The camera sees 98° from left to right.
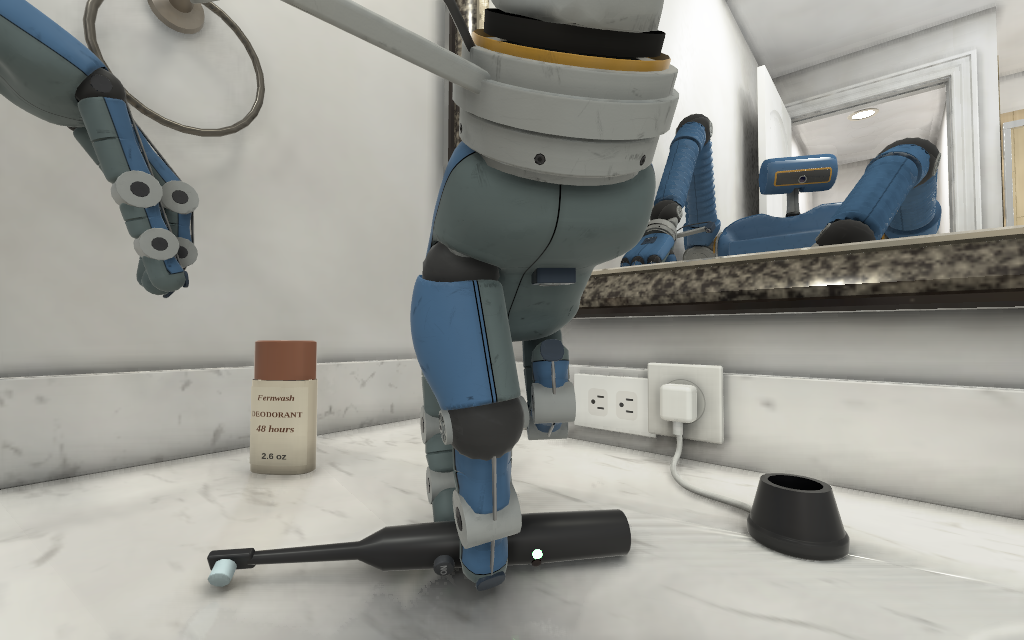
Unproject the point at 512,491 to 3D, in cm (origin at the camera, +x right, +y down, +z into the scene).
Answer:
(0.0, 8.9, 23.2)

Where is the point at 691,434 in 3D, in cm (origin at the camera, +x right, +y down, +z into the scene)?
(20.0, 12.8, 50.0)

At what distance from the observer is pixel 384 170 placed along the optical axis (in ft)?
2.422

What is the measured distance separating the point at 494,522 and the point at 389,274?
0.581 metres

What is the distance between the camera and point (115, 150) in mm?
321

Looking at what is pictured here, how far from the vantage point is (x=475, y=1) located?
2.502 ft

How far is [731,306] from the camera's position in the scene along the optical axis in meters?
0.470

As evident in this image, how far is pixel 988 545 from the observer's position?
0.997 ft

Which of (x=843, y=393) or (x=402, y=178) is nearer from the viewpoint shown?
(x=843, y=393)

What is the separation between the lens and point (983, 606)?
0.771ft

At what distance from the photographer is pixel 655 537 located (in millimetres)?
314

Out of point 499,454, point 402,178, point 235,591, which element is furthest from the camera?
point 402,178

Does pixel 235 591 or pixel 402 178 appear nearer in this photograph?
pixel 235 591

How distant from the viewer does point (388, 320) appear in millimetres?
738

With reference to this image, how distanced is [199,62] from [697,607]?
0.732m

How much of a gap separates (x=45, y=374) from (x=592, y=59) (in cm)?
58.4

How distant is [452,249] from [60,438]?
48.9 cm

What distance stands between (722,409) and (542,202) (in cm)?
39.9

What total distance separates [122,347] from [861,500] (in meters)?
0.741

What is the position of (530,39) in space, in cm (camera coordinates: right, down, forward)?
(0.6, -9.2, 14.7)

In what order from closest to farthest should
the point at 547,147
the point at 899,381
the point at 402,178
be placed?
the point at 547,147
the point at 899,381
the point at 402,178

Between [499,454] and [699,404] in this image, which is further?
[699,404]

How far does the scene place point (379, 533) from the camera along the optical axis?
265mm
